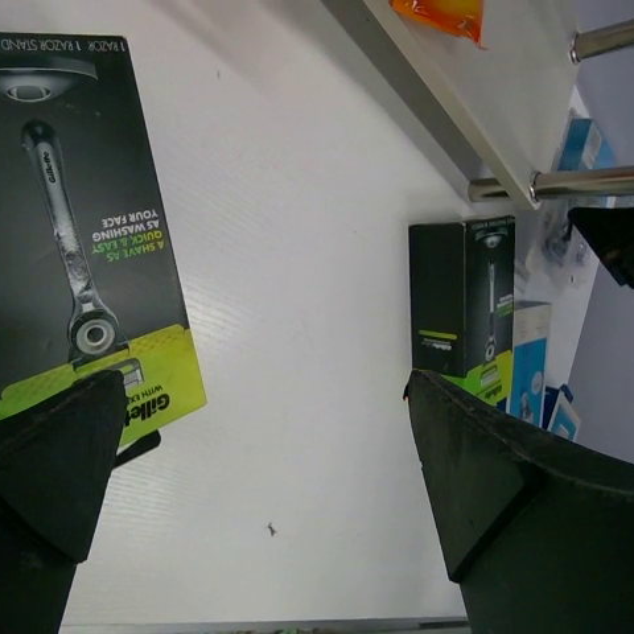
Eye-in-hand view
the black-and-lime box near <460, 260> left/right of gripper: right
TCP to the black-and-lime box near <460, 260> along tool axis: 9 in
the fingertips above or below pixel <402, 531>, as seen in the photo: above
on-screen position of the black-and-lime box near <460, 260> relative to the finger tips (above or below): above
